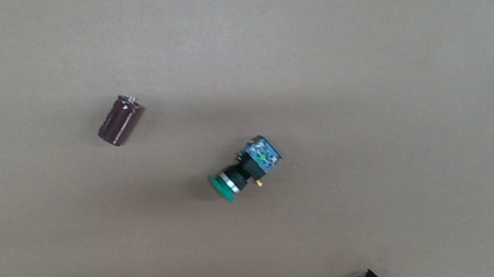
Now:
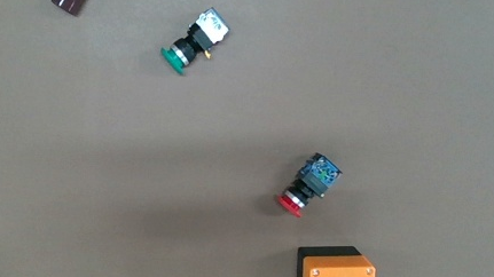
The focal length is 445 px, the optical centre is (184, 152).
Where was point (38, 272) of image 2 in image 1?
out of view
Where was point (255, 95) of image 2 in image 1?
[305, 216]
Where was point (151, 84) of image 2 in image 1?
[200, 208]
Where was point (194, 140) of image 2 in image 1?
[243, 261]
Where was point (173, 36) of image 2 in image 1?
[221, 161]
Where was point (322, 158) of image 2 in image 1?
out of view
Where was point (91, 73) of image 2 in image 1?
[137, 200]
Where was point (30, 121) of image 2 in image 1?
[76, 248]
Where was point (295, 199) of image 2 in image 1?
out of view
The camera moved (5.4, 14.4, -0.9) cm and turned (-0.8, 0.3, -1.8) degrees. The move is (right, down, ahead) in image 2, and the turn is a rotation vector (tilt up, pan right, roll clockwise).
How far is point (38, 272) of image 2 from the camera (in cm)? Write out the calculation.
In image 1: out of view, so can't triangulate
Estimated depth ≈ 59.1 cm
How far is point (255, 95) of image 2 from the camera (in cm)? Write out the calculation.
In image 1: (305, 216)
Lens distortion: small
Without the rotation = (305, 216) rotated by (0.8, -0.3, 1.8) degrees = (300, 213)
Disparity in y = 213 − 95 = 118 px
Pixels from centre = 213 − 152 = 61 px
Depth = (focal length × move down − pixels from centre × move ahead) / disparity = (445 × 14.4 − 61 × (-0.9)) / 118 = (6408 − (-54.9)) / 118 = 6462.9 / 118 = 54.8 cm
